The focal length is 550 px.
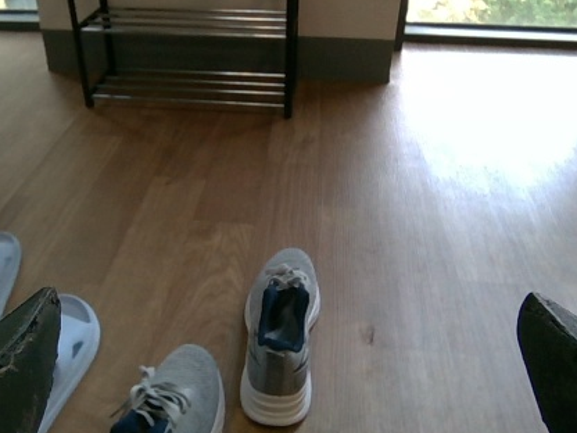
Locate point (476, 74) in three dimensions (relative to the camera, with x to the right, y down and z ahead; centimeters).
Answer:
(51.9, -39.6, 155.2)

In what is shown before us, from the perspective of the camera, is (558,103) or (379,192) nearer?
(379,192)

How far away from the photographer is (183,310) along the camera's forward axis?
30.87 inches

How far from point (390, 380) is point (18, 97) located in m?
1.129

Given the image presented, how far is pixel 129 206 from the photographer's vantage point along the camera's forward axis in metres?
0.973

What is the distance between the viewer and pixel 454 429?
0.667 m

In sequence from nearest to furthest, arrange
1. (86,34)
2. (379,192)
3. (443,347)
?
1. (443,347)
2. (379,192)
3. (86,34)

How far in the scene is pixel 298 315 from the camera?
62.5 centimetres

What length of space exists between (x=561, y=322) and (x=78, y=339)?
693 millimetres

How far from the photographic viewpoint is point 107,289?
2.648ft

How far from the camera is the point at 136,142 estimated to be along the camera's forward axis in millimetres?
1160

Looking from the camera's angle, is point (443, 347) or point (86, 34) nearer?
point (443, 347)

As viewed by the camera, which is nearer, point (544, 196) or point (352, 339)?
point (352, 339)

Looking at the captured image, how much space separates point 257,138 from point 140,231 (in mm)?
385

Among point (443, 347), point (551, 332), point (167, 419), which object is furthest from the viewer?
point (443, 347)

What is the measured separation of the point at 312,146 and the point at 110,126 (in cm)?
45.6

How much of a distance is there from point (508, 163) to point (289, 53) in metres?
0.551

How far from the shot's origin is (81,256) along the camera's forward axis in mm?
862

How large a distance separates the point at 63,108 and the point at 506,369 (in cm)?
108.4

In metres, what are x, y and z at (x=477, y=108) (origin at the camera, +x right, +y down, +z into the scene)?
(0.458, -0.263, 1.368)

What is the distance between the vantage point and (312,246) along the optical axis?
0.910 metres

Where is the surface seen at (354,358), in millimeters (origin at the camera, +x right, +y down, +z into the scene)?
(84, 184, 737)

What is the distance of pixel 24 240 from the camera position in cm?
88.1
